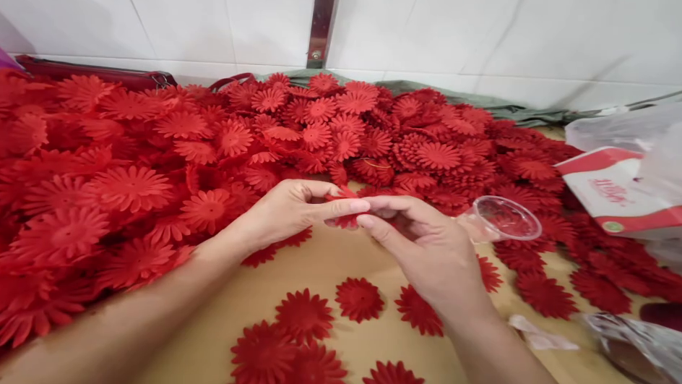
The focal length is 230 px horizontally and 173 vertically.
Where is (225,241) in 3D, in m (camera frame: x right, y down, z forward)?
(-0.101, 0.057, 0.188)

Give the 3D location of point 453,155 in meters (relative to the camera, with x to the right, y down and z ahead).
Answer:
(0.162, -0.074, 0.367)

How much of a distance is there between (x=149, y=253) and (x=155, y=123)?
195 mm

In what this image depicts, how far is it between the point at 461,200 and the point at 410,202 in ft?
0.575

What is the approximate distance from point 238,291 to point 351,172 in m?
0.254

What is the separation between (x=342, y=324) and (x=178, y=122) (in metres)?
0.353

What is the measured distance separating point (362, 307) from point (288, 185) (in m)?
0.181

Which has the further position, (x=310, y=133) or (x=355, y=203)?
(x=310, y=133)

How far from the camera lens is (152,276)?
0.526ft

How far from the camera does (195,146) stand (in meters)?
0.241

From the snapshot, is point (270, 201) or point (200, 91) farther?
point (200, 91)

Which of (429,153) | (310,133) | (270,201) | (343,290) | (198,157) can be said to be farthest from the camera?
(429,153)

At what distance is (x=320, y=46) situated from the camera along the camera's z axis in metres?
0.371

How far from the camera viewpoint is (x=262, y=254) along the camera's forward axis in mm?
265

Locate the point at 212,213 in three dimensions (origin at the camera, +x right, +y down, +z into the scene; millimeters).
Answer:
(-130, 30, 213)

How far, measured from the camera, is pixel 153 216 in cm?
19.9

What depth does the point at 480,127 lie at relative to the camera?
415mm

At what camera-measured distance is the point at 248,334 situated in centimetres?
22.1

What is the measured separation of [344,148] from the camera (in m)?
0.329

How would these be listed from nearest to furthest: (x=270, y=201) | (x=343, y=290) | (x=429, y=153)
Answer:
1. (x=270, y=201)
2. (x=343, y=290)
3. (x=429, y=153)

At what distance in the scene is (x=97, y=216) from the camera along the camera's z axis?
0.160m

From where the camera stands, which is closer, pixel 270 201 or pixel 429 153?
pixel 270 201

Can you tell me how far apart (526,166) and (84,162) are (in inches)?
22.57
